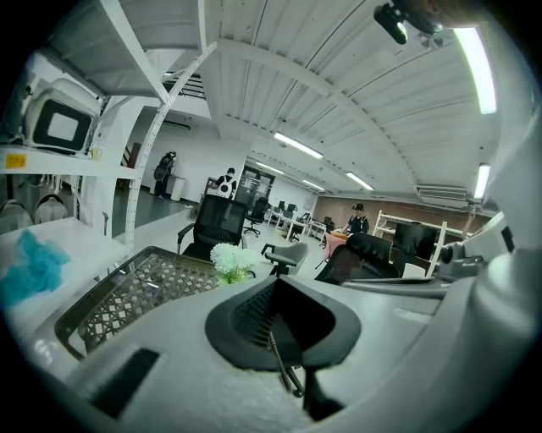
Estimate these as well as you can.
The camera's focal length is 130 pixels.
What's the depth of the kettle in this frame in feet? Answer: not found
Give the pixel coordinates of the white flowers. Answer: (230,258)
